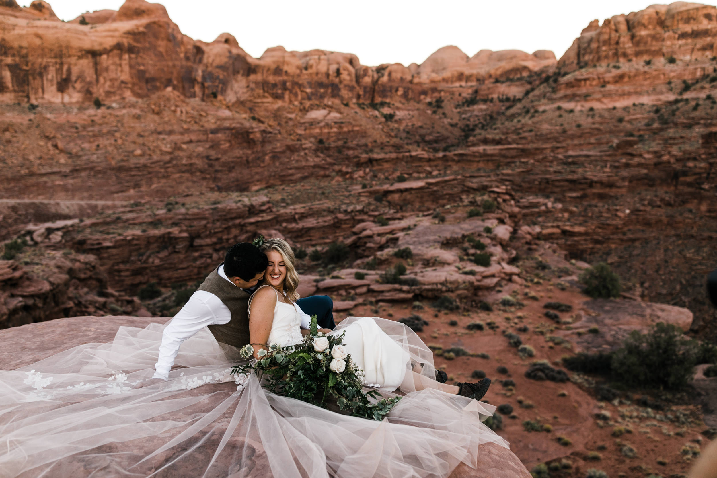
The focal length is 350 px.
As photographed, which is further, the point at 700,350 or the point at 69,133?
the point at 69,133

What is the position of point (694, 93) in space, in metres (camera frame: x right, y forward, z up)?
(34.51, 35.75, 14.89)

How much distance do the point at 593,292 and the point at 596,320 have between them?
257 centimetres

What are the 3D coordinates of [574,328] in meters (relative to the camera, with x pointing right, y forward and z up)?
(7.47, 12.02, -3.08)

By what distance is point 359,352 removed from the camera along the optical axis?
10.6ft

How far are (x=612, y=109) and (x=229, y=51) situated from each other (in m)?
47.7

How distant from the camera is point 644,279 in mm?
21609

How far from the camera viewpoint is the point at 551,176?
33.1 meters

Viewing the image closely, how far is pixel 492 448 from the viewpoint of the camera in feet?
9.10

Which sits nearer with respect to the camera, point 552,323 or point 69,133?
point 552,323

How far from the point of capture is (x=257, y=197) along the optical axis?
3369cm

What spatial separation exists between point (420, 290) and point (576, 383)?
599 cm

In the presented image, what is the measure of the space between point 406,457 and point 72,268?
785 inches

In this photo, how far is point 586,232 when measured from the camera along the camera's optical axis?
27203mm

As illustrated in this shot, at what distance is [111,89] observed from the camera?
127 feet

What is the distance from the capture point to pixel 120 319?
5.25 meters

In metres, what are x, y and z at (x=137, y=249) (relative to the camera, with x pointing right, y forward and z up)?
(-15.60, 24.59, -0.75)

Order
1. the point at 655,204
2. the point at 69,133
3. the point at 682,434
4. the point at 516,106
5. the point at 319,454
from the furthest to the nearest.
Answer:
the point at 516,106 > the point at 69,133 > the point at 655,204 > the point at 682,434 > the point at 319,454

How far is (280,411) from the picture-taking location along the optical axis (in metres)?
2.74

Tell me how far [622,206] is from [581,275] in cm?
1776

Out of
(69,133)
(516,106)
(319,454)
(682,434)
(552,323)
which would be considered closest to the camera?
(319,454)

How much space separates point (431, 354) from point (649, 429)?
6.36 meters

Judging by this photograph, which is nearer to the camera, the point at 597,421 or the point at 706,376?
the point at 597,421
